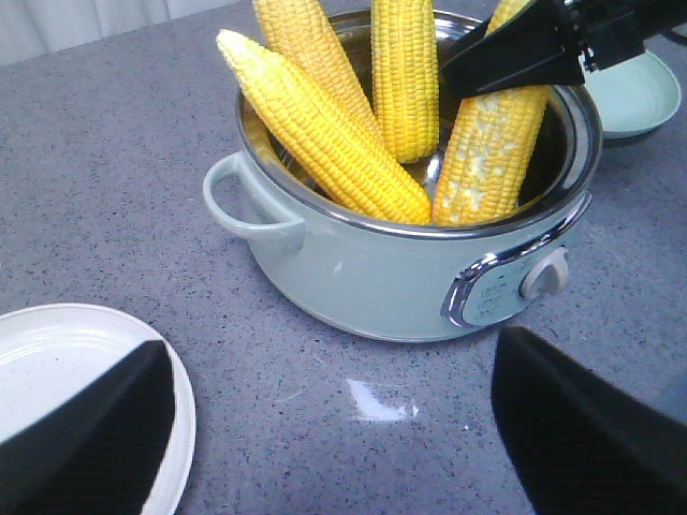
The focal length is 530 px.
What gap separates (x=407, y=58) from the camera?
1.305 ft

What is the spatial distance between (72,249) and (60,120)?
178 mm

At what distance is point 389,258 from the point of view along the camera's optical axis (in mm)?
301

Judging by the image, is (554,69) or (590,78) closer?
(554,69)

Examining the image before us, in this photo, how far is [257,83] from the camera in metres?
0.332

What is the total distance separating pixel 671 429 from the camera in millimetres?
77

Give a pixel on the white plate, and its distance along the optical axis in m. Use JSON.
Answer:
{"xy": [64, 355], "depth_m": 0.367}

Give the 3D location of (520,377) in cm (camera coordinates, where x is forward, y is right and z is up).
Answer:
(10.8, 3.7, -2.9)

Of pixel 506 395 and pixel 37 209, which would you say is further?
pixel 37 209

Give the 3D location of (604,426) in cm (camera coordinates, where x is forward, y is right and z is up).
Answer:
(7.9, 4.0, -2.8)

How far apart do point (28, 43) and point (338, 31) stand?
15.48 inches

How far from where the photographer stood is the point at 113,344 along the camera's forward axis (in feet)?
1.212

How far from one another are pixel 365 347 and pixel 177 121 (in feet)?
1.034

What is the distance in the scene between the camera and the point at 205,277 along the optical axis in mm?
427

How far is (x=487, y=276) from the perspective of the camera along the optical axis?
306 mm

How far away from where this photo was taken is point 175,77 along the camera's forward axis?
0.602m

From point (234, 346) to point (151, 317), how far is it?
6.9 cm
